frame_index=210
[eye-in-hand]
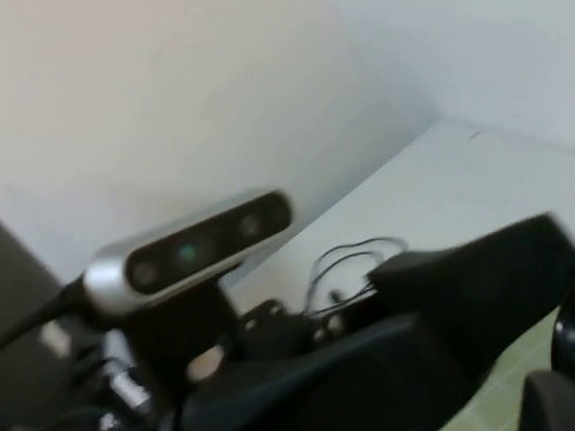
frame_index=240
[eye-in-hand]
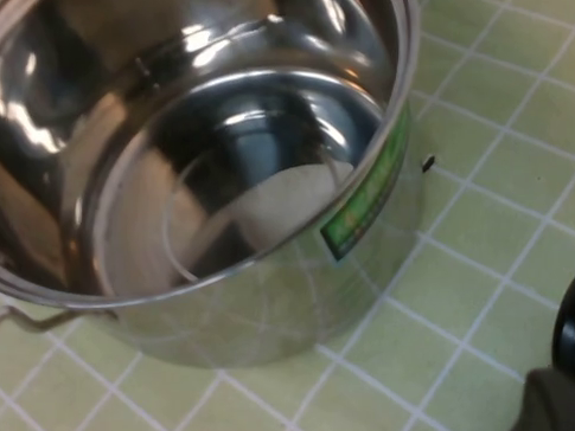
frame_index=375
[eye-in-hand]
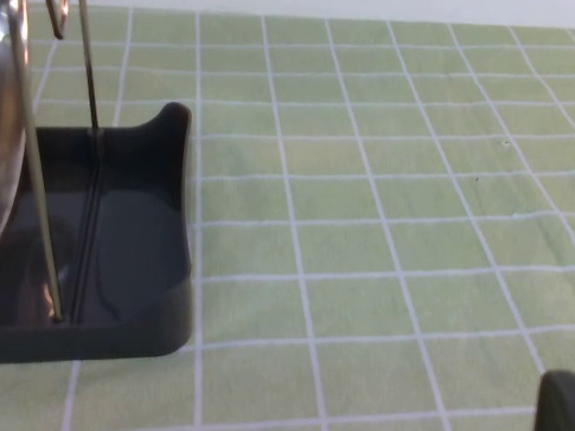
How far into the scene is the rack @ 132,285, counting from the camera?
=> approx. 32.1 cm
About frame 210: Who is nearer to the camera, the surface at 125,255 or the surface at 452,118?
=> the surface at 125,255
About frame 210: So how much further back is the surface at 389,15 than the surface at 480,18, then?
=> approx. 22.3 cm
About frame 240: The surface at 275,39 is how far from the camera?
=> approx. 43.0 cm
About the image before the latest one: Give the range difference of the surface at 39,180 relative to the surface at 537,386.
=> approx. 30.5 cm
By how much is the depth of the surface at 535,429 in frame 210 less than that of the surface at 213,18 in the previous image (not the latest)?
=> 32.8 cm
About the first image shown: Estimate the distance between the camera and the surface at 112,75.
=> approx. 111.2 cm
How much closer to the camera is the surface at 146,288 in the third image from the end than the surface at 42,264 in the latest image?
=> 7.6 cm
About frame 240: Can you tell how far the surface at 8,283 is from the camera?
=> approx. 30.4 cm
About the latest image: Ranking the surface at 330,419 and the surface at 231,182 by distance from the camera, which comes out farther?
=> the surface at 231,182
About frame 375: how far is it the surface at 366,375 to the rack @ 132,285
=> approx. 11.1 cm
